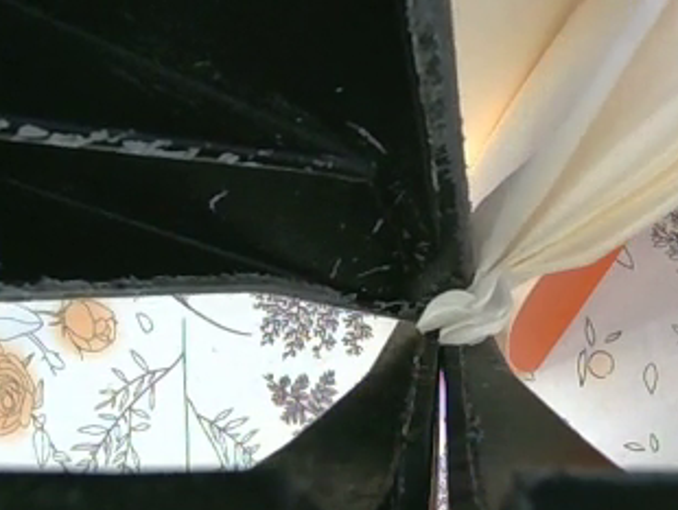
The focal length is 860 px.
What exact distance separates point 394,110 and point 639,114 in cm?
5.5

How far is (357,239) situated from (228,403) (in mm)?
181

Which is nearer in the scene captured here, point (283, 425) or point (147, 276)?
point (147, 276)

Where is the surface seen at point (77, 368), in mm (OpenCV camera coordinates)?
(-82, 36, 288)

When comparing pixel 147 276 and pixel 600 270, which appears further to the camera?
pixel 600 270

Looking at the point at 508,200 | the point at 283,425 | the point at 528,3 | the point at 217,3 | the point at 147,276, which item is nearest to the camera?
the point at 217,3

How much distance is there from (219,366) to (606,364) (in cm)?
11.7

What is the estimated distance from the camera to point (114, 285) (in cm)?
9.3

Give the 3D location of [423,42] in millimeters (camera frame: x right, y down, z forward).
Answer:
(7, -18, 72)

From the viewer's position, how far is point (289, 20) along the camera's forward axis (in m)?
0.07

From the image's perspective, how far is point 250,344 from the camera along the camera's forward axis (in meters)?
0.27

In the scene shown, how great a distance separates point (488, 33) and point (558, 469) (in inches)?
3.63

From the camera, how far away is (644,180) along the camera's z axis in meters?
0.12

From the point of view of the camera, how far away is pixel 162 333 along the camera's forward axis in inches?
10.96

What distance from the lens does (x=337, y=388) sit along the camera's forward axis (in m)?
0.26

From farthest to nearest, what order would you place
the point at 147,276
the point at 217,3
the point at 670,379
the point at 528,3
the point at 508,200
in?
the point at 670,379 > the point at 528,3 > the point at 508,200 > the point at 147,276 > the point at 217,3

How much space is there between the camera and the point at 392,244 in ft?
0.34

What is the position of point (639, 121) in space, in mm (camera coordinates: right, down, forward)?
(44, -20, 122)

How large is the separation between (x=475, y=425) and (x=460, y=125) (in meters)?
0.03

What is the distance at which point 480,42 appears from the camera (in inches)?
5.83

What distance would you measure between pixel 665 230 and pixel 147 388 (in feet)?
0.54

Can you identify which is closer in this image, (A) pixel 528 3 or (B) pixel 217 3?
(B) pixel 217 3

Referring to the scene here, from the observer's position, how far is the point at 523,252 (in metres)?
0.12
